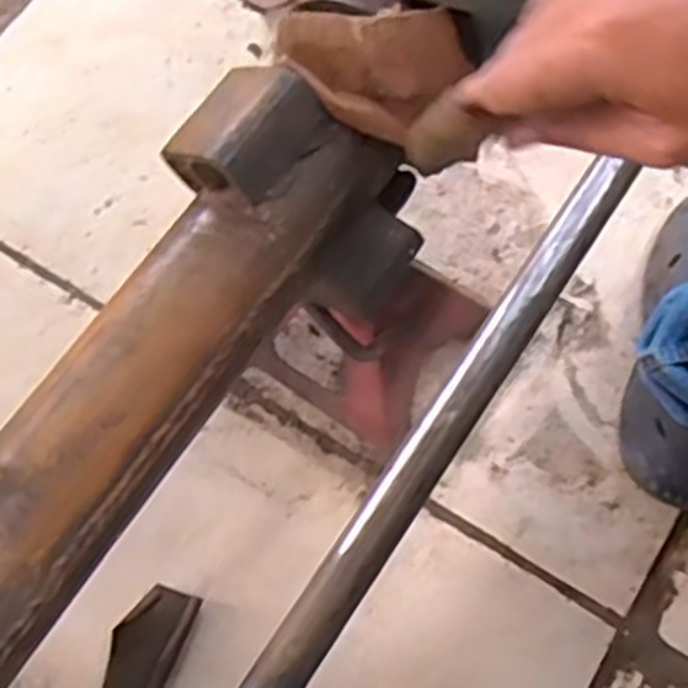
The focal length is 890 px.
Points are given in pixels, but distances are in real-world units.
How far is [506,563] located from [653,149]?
470mm

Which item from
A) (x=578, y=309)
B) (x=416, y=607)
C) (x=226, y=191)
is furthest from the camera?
(x=578, y=309)

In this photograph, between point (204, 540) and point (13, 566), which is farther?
point (204, 540)

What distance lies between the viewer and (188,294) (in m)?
0.437

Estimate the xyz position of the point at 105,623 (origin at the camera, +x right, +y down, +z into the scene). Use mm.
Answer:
(-188, 221, 706)

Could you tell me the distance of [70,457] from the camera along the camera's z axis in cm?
41.1

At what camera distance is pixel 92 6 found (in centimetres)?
93.4

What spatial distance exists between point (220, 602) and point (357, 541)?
383 mm

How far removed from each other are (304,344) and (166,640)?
10.53 inches

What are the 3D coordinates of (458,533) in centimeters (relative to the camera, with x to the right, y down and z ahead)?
(9.3, 15.3, 71.0)

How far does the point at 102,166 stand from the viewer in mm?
864

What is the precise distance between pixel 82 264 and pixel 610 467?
506 millimetres

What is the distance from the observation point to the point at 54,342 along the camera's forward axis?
0.810 m

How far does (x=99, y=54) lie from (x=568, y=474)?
614 millimetres

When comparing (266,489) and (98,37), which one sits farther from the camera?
(98,37)

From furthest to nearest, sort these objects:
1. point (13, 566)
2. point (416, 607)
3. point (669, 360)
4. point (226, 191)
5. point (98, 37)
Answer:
point (98, 37), point (416, 607), point (669, 360), point (226, 191), point (13, 566)

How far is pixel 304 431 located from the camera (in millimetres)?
756

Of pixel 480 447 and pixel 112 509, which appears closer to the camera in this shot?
pixel 112 509

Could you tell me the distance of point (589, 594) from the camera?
686mm

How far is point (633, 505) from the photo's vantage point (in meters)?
0.709

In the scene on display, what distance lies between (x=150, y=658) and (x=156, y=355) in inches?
13.89

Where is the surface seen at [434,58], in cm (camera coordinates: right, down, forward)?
(4.6, -14.6, 45.8)

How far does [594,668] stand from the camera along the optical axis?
66.8cm
